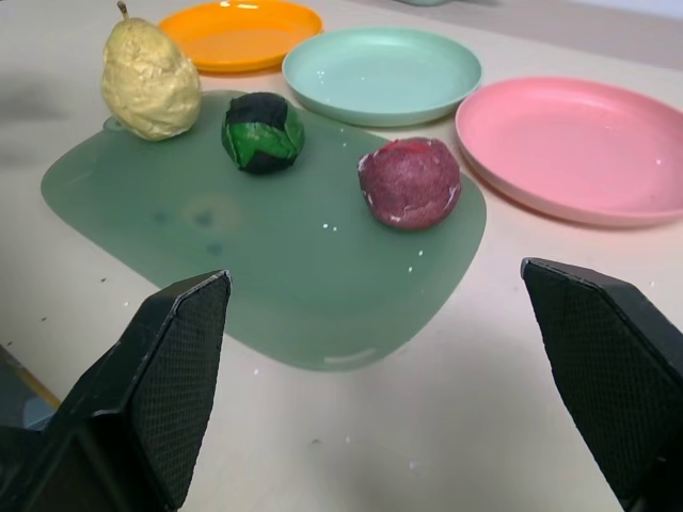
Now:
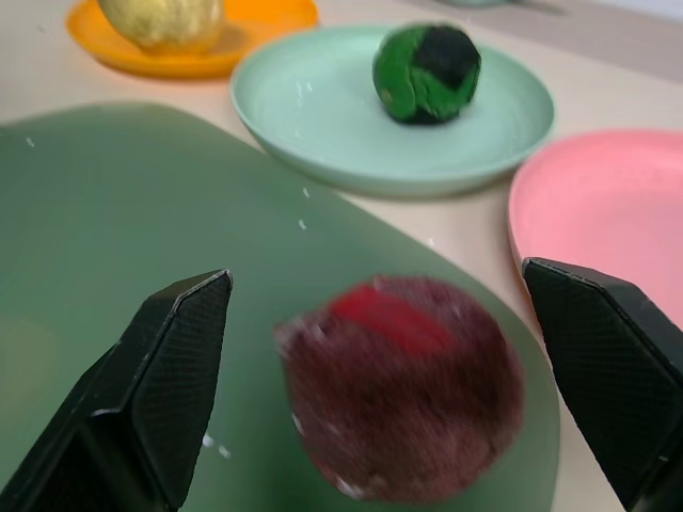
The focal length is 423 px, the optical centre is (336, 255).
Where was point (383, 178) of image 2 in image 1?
[386, 116]
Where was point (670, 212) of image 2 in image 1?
[551, 121]
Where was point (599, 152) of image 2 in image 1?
[511, 92]
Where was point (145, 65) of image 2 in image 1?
[219, 67]
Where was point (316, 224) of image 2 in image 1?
[351, 144]
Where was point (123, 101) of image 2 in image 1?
[209, 91]
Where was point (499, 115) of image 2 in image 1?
[451, 77]
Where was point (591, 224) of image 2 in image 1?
[505, 130]
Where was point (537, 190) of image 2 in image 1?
[474, 115]
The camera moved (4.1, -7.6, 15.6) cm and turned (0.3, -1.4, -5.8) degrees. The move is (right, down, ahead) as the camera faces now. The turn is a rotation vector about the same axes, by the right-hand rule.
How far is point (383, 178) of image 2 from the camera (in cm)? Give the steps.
Match in image 1: (386, 116)
Lens distortion: small
Corrected for the turn = (386, 116) rotated by (-0.3, 1.4, 5.8) degrees = (410, 124)
Shift in y = 124 - 178 = -54 px
Pixels from centre = 124 - 255 = -131 px
Depth = (focal length × move down - pixels from centre × move ahead) / shift = (423 × (-7.6) - (-131) × 15.6) / (-54) = (-3214.8 - (-2043.6)) / (-54) = -1171.2 / (-54) = 21.7 cm
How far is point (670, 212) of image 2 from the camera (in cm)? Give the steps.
Match in image 1: (551, 121)
Lens distortion: small
Corrected for the turn = (551, 121) rotated by (-0.3, 1.4, 5.8) degrees = (576, 145)
Shift in x = 576 - 670 = -94 px
Pixels from centre = 576 - 336 = 240 px
Depth = (focal length × move right - pixels from centre × move ahead) / shift = (423 × 4.1 - 240 × 15.6) / (-94) = (1734.3 - 3744) / (-94) = -2009.7 / (-94) = 21.4 cm
